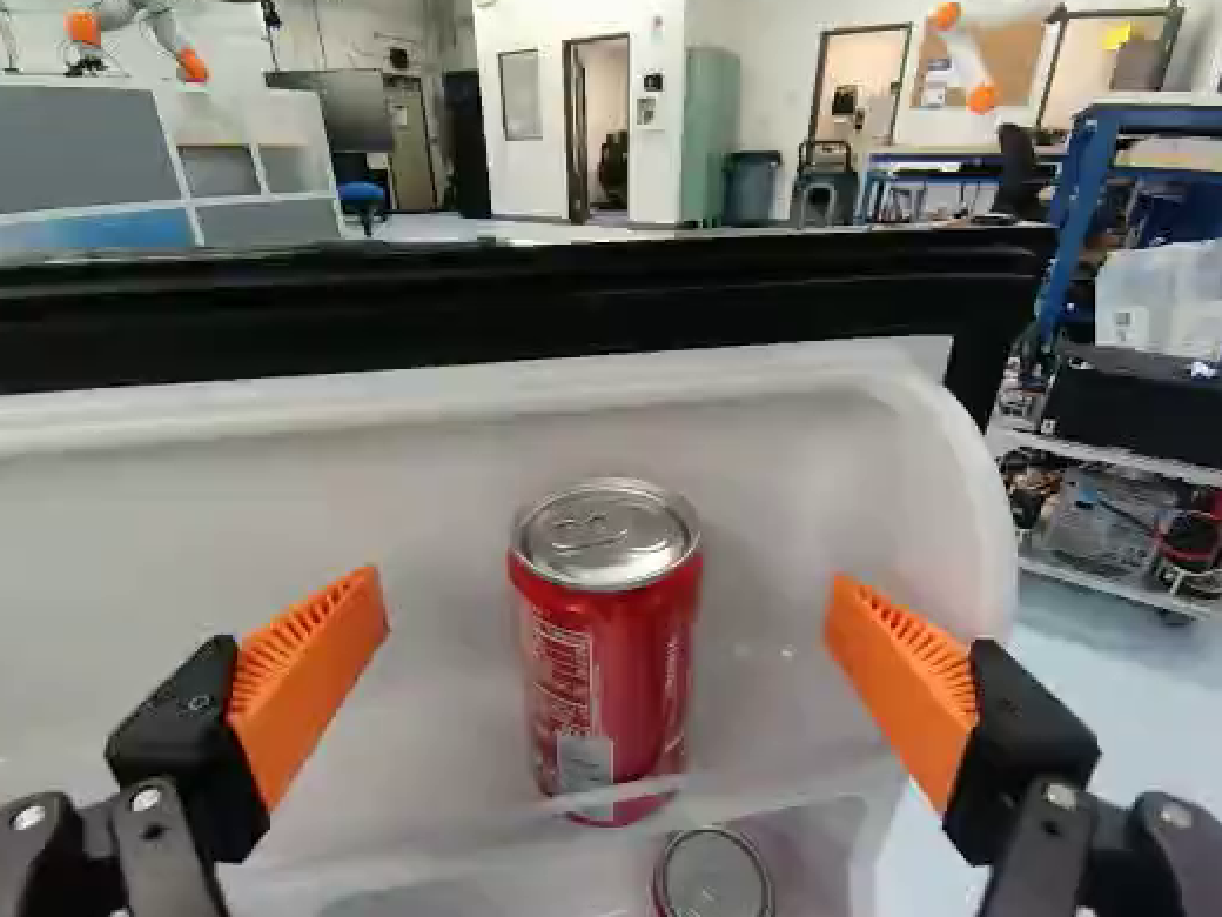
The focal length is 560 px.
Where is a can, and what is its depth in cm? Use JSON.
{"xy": [602, 563], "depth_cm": 15.0}
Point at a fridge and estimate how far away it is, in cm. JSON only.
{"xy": [106, 459], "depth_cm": 15.5}
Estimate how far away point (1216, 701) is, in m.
0.974
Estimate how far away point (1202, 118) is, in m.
1.399
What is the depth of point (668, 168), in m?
6.783
